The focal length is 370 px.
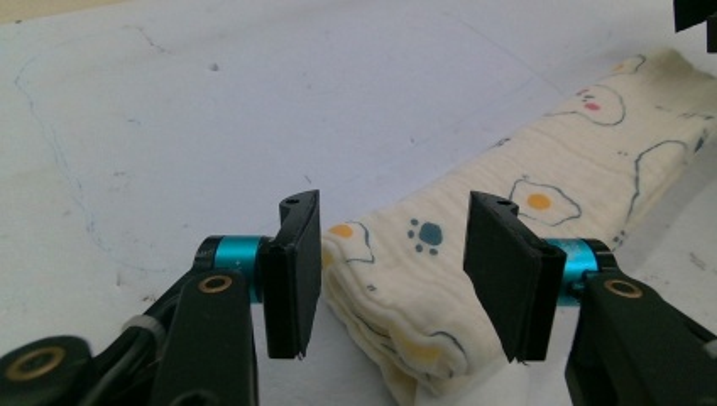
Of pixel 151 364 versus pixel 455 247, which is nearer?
pixel 151 364

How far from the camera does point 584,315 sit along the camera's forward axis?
68mm

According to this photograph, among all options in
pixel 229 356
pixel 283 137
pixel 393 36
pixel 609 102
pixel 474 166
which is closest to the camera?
pixel 229 356

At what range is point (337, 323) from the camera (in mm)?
145

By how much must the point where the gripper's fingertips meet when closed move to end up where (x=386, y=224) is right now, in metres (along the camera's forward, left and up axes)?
(0.036, -0.002, -0.001)

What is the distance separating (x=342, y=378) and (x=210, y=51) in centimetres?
20.7

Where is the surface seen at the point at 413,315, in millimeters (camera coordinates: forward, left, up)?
(115, -17, -35)

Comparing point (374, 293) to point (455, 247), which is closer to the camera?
point (374, 293)

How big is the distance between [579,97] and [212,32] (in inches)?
9.38

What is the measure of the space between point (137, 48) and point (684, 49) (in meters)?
0.431

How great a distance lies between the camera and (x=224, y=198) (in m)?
0.171

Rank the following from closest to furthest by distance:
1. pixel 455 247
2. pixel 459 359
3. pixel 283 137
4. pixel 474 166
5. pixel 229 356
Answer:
pixel 229 356 → pixel 459 359 → pixel 455 247 → pixel 474 166 → pixel 283 137

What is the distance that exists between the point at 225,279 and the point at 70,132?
0.170 metres

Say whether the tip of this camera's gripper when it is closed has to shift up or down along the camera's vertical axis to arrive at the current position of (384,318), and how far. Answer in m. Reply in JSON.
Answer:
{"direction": "down", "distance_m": 0.030}

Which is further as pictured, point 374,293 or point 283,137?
point 283,137

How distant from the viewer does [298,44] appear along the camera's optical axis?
0.811 ft

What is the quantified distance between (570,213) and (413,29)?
18.9 centimetres

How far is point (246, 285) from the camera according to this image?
69 millimetres

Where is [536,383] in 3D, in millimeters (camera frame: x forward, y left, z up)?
(142, -69, -70)

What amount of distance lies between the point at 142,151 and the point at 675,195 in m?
0.294

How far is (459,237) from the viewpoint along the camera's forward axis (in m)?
0.150

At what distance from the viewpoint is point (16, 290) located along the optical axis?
0.136 m

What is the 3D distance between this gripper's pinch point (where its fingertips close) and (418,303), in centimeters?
2.8

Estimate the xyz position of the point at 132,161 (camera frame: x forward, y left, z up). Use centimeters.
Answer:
(17.6, 10.9, 2.0)

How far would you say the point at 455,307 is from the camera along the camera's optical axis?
12.1 centimetres

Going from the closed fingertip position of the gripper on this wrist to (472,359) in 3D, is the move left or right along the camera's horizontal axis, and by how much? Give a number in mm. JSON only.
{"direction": "right", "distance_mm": 24}

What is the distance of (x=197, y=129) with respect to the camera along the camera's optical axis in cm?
19.2
